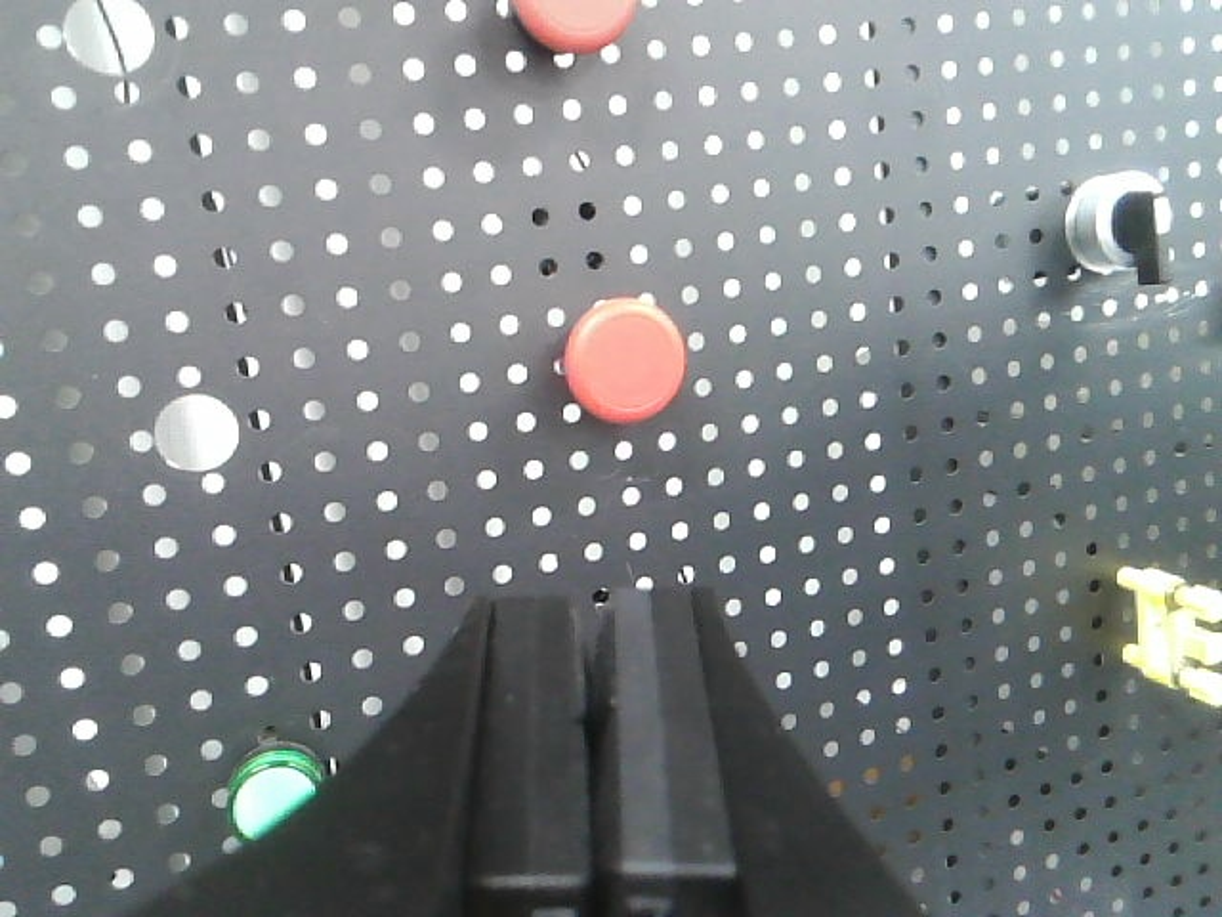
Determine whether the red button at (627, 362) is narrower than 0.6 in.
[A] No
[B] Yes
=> [A] No
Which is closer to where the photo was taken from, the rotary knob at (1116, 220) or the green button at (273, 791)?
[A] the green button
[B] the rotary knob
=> [A] the green button
